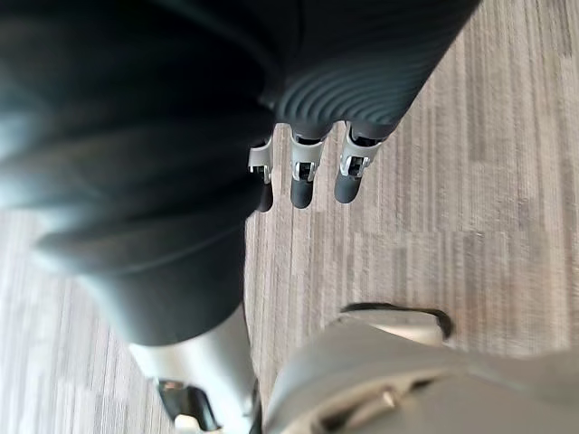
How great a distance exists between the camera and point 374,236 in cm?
56.4

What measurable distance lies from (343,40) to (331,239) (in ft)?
1.83

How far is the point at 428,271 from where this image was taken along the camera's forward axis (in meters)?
0.51

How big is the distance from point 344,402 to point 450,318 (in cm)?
51.2

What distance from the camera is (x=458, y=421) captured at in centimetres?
7.8

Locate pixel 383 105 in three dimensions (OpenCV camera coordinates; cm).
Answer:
(3.2, -3.9, 8.6)

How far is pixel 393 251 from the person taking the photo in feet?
1.78

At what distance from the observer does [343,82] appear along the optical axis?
0.07m

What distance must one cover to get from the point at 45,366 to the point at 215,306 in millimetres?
1571

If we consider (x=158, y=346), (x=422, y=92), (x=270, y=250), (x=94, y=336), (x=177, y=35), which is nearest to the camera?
(x=177, y=35)

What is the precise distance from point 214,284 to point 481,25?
0.72 m

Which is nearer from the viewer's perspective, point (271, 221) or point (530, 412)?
point (530, 412)

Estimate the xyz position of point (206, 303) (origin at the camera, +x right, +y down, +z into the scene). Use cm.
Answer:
(-1.7, 1.7, 6.1)

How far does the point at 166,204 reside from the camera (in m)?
0.05

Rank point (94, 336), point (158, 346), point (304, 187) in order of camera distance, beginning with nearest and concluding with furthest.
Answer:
point (158, 346), point (304, 187), point (94, 336)

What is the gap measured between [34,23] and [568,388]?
0.641ft

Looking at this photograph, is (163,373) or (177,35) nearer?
(177,35)

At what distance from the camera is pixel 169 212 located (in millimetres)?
52

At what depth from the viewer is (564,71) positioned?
45.1 centimetres

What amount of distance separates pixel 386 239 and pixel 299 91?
0.53m

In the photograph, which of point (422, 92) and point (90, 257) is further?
point (422, 92)

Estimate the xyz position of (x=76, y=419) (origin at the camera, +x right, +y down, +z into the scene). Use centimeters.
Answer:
(-77.2, 71.7, 100.7)

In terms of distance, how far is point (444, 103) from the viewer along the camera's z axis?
0.53 meters
